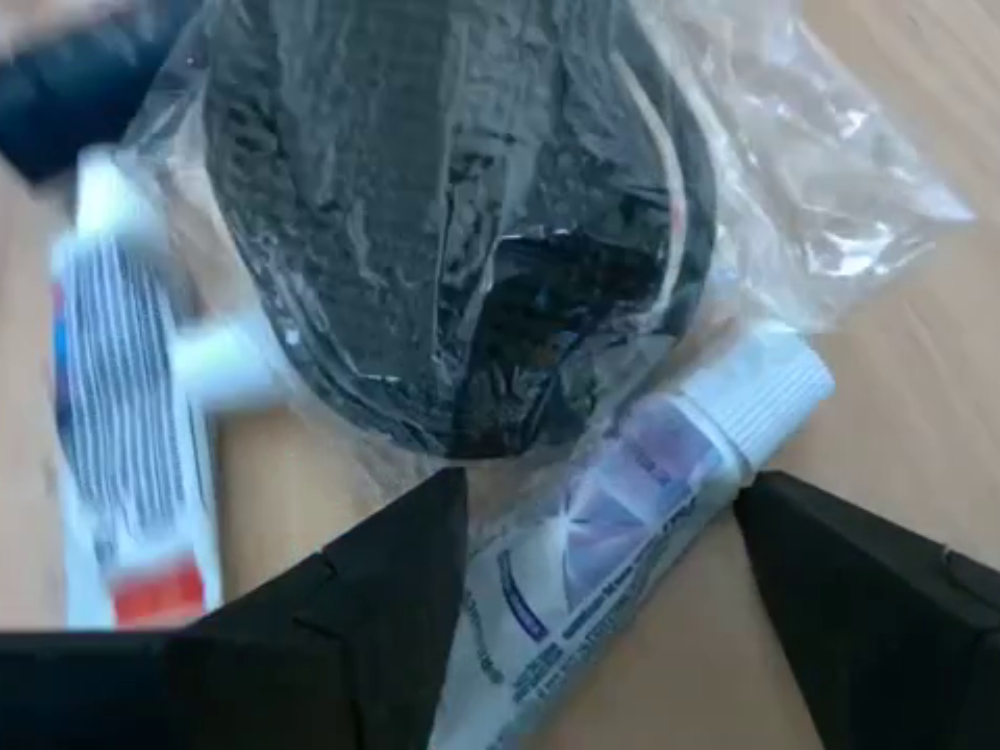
Prompt: Please say if the white cap at pixel (x=755, y=386) is on the left or right of the tool.
Response: Right.

Prompt: In the wrist-mounted camera's picture, how far above or below the tool's aim does the white cap at pixel (x=755, y=386) appear? Round it.
Response: Up by 2 centimeters.

Prompt: Work out how far the white cap at pixel (x=755, y=386) is from the camera's viewpoint. Round it.
Response: 9 centimeters.

